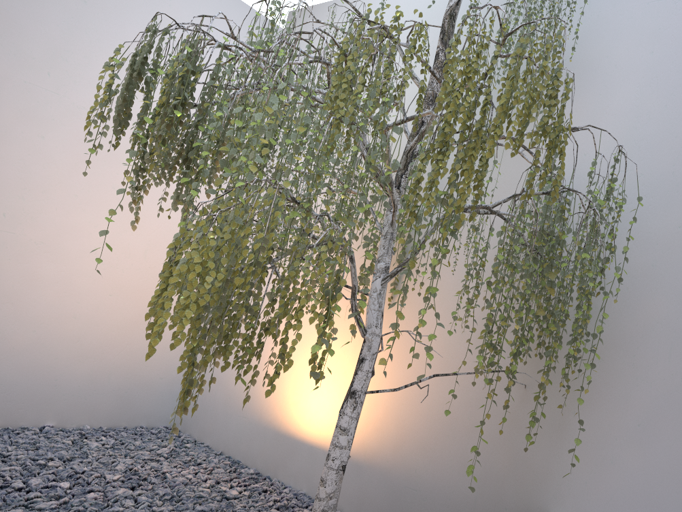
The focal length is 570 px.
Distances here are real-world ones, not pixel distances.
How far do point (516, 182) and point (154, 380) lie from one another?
3077 millimetres

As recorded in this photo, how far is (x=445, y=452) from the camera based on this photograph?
2853mm

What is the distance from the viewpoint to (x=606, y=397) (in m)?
2.28

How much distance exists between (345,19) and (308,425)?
291 centimetres

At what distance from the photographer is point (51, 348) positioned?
13.9 ft

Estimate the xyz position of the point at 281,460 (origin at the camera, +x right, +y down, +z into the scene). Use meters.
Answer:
(-0.35, 1.29, 3.76)

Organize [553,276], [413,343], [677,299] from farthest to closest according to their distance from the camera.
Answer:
1. [413,343]
2. [677,299]
3. [553,276]

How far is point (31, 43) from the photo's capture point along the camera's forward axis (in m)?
4.07

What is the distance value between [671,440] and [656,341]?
1.37 ft

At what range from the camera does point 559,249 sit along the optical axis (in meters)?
2.18

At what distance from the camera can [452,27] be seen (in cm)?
274

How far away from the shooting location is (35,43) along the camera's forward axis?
4.08 m

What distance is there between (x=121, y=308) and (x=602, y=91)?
3.46 meters

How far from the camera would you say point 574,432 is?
2354mm

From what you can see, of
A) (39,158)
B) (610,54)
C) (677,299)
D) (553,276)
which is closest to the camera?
(553,276)

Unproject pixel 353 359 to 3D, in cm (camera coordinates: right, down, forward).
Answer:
(8, 62, 352)

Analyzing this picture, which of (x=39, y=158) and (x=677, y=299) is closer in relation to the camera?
(x=677, y=299)

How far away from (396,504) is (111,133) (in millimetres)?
3055

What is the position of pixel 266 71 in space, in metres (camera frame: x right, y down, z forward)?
(-0.30, -0.75, 2.58)

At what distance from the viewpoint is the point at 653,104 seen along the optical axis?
2.48 metres

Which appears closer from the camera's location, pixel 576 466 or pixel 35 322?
pixel 576 466

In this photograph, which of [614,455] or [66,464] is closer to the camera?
[614,455]

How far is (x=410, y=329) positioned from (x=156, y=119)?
5.38 feet
